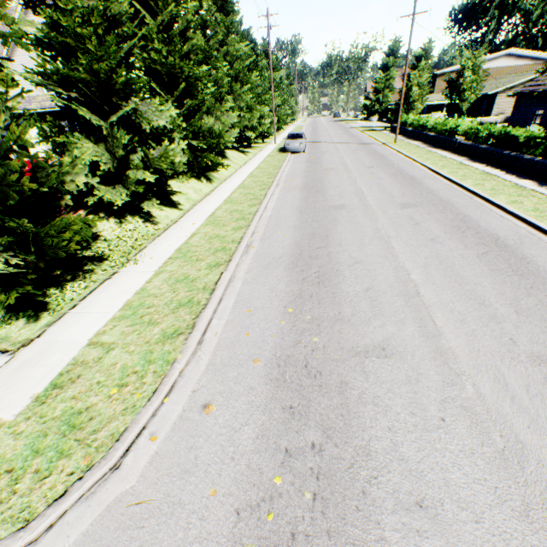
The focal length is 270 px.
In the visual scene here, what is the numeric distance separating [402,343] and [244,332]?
2.85 m

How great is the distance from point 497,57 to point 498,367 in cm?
6222

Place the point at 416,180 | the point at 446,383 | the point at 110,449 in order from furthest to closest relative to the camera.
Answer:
the point at 416,180 > the point at 446,383 > the point at 110,449

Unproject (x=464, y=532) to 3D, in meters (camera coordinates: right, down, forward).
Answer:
(1.83, 2.49, 2.62)

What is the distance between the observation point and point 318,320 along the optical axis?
17.7 ft

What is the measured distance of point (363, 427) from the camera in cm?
355

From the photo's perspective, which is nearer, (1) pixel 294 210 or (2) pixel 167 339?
(2) pixel 167 339

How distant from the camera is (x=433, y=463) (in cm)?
315

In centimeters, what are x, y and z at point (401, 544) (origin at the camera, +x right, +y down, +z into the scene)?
(121, 256, 258)

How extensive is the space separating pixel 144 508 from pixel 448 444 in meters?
3.57

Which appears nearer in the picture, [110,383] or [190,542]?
[190,542]

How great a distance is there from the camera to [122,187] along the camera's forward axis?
9.37 m

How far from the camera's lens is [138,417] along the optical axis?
3791mm

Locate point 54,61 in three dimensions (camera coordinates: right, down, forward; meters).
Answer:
(-6.39, -6.17, 7.98)

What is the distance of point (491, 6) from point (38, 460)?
88.3 meters

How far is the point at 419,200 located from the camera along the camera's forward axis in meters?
11.3

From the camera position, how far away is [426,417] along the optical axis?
361 centimetres

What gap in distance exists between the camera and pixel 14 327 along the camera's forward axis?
230 inches

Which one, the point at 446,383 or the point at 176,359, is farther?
the point at 176,359

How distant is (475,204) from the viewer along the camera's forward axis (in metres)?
10.4

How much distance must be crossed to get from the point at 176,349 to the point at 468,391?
181 inches

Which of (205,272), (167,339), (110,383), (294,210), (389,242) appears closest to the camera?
(110,383)

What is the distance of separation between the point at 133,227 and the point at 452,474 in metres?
10.4
